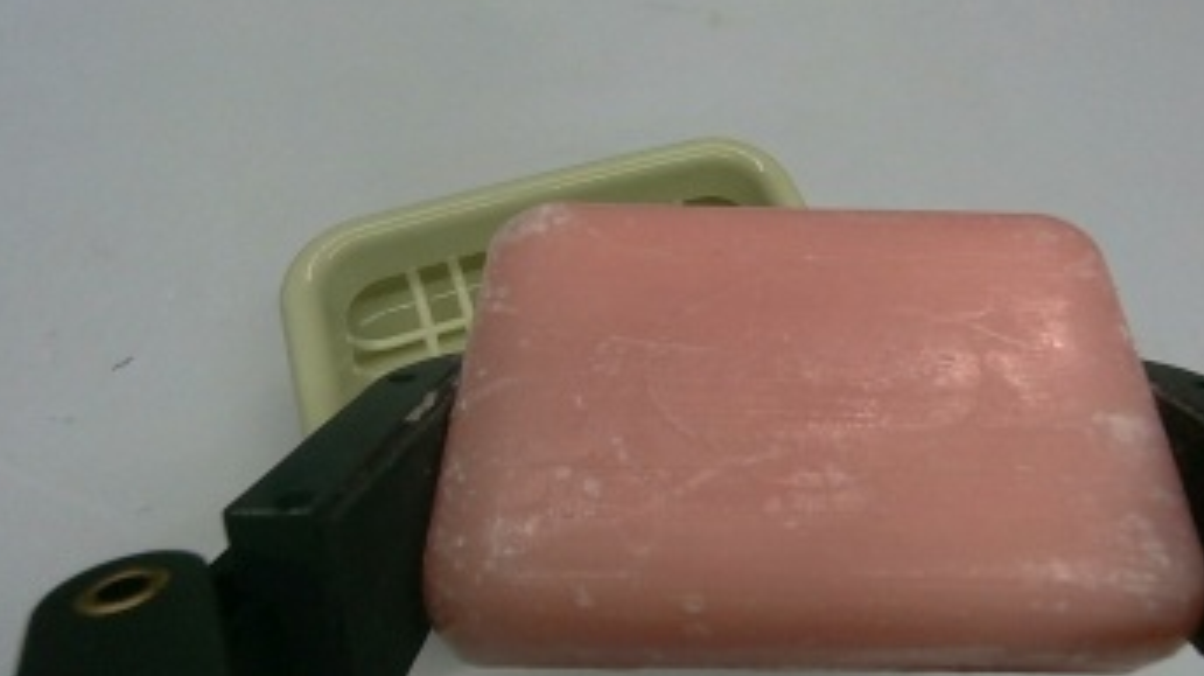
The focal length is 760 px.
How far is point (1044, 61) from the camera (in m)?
0.28
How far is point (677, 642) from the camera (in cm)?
6.7
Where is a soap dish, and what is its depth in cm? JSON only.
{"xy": [386, 274], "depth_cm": 17.9}
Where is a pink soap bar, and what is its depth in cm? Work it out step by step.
Pixel: (810, 464)
Endpoints: (451, 434), (1165, 443)
Span in pixels = √((1165 - 451)² + (443 - 434)²) = 714 px
Real span ≈ 7.1 cm
Distance from the camera = focal length × real span / span in pixels = 760 × 7.1 / 714 = 7.6 cm
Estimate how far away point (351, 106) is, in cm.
23.3
